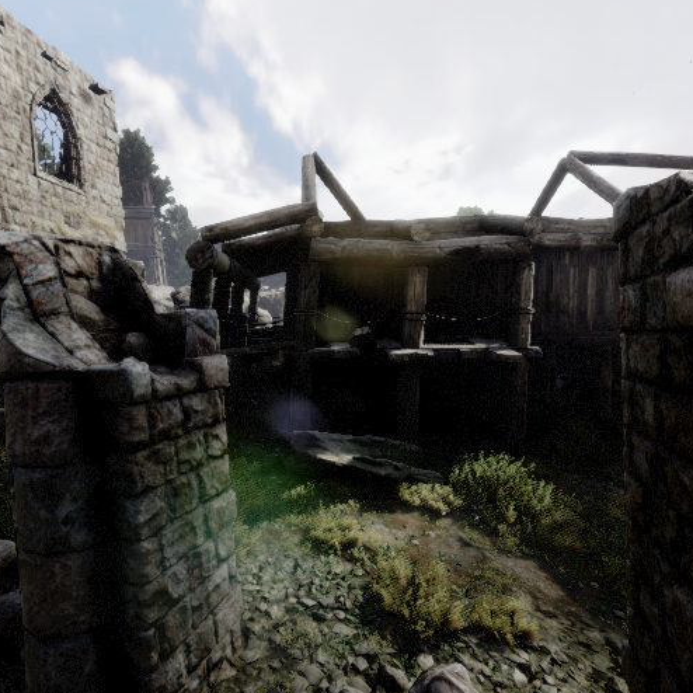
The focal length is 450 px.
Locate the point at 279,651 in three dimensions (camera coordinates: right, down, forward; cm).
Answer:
(-67, 304, 430)

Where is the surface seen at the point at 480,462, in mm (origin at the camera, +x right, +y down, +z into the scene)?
(2379, 2097, 8157)

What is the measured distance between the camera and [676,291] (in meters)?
2.42

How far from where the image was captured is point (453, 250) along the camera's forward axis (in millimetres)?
9480

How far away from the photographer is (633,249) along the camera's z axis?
10.2 ft

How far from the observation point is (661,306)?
8.77 feet

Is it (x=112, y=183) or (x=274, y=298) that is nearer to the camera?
(x=112, y=183)

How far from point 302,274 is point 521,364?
4.98 meters

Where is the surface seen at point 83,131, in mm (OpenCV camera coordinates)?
(-9287, -7543, 15556)

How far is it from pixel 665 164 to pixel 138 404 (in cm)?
1980

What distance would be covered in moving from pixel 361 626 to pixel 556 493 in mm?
5278

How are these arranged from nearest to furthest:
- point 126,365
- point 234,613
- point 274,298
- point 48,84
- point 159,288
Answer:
point 126,365 → point 234,613 → point 48,84 → point 159,288 → point 274,298

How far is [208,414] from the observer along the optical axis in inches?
158

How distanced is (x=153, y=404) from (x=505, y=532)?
5.65 metres

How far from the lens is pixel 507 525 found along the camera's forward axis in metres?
7.33

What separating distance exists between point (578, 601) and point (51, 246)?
7015mm

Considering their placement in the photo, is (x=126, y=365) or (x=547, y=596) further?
(x=547, y=596)

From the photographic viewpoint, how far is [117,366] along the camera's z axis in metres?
3.08

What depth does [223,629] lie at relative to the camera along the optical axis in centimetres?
400

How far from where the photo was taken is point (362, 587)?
213 inches

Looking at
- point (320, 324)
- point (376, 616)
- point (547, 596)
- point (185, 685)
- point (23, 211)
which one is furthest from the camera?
point (23, 211)

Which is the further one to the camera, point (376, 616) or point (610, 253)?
point (610, 253)

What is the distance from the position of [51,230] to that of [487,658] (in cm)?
1579
